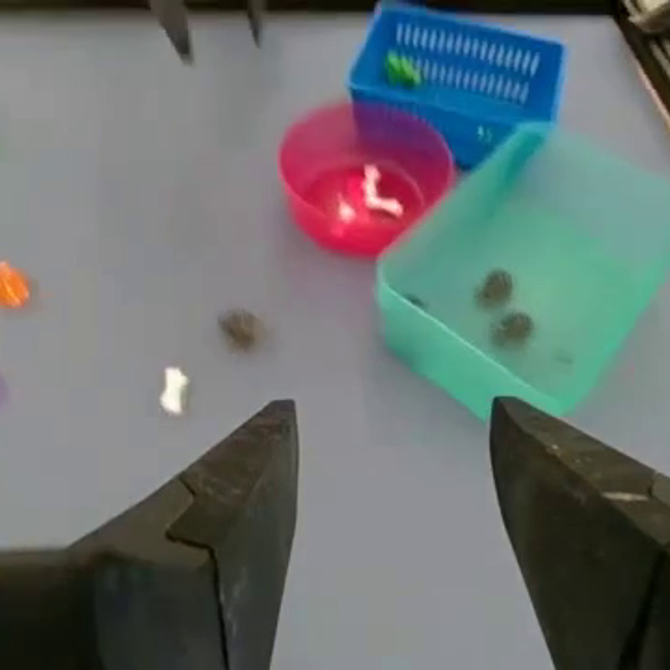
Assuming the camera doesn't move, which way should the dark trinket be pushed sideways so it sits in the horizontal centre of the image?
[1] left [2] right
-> [1] left
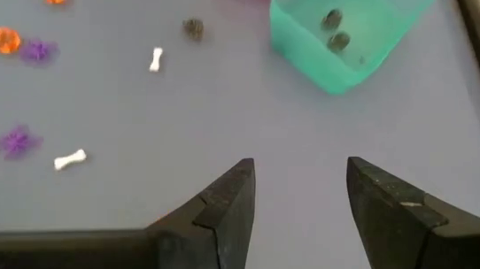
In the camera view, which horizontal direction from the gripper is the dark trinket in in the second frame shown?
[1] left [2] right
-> [2] right
